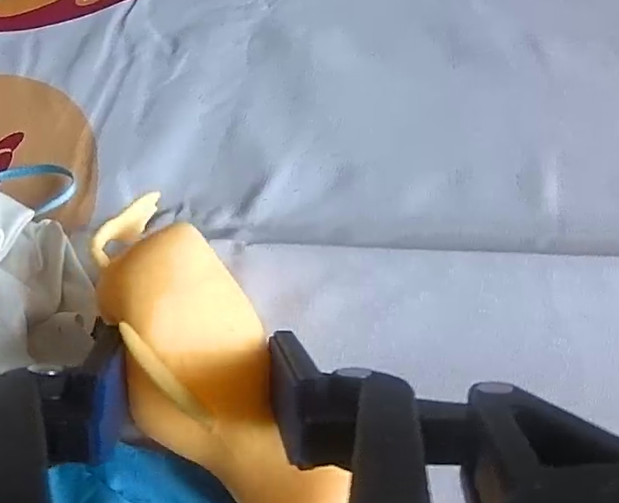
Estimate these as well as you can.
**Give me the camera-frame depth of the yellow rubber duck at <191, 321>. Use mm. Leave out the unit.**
137

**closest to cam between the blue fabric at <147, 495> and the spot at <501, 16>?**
blue fabric at <147, 495>

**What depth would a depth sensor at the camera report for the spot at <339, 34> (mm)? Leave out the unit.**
280

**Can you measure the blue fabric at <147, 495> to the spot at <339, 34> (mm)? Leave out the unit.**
210

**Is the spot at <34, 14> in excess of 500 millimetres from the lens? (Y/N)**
N.

